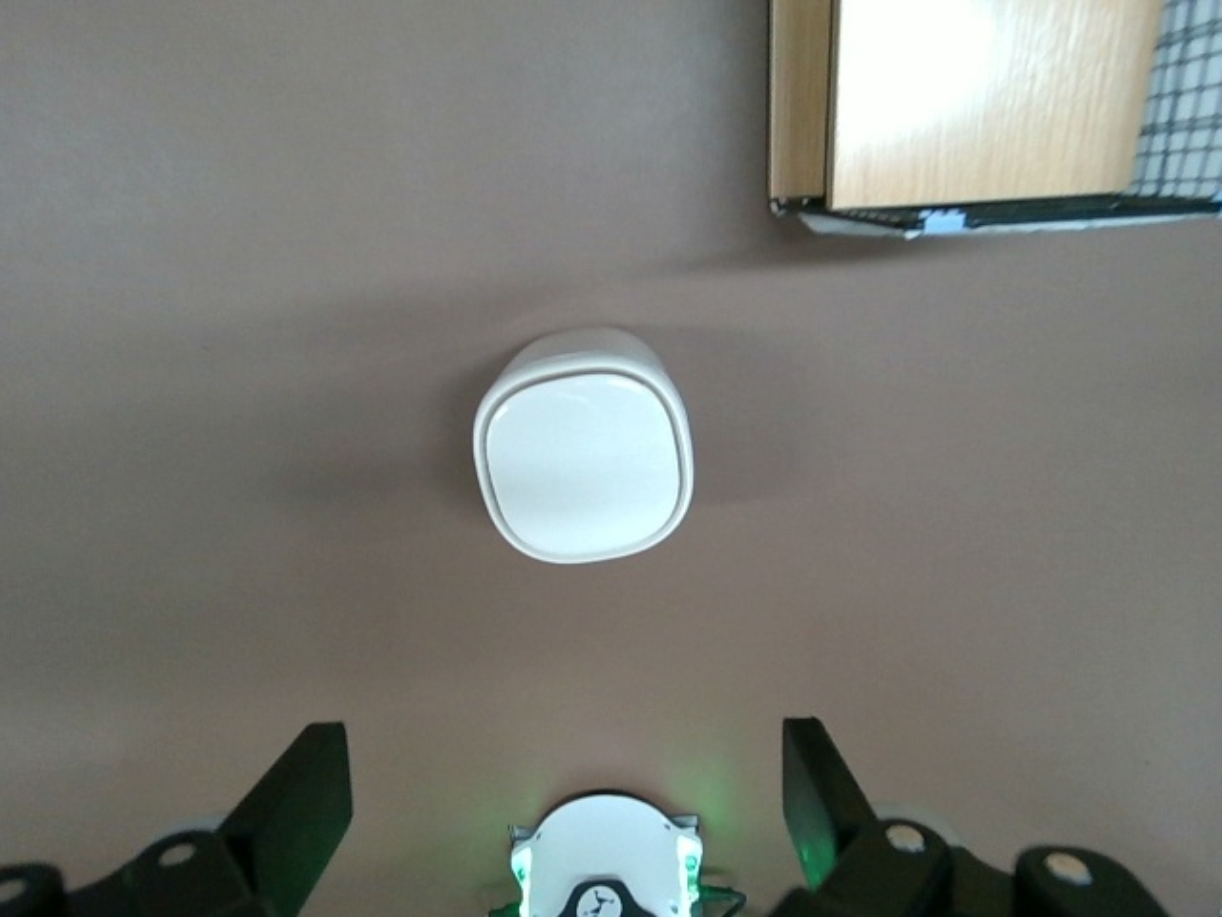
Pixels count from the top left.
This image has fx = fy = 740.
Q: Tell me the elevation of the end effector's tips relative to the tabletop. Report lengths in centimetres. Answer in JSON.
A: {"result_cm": 43.2}
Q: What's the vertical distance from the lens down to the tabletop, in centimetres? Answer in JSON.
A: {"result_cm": 55.9}
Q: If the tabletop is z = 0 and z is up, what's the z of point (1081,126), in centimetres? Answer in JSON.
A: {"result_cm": 15.7}
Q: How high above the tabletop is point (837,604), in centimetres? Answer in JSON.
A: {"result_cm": 0.0}
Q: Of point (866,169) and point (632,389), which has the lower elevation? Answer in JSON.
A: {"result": "point (632,389)"}
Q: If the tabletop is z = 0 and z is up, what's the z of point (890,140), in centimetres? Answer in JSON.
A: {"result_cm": 15.6}
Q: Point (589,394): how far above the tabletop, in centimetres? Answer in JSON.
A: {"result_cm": 13.5}
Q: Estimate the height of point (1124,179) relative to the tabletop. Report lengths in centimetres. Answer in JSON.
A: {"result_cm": 15.7}
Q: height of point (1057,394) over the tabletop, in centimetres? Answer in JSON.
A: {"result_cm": 0.0}
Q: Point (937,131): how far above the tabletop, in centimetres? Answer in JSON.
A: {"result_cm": 15.6}
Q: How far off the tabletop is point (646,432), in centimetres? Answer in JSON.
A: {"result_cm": 13.5}
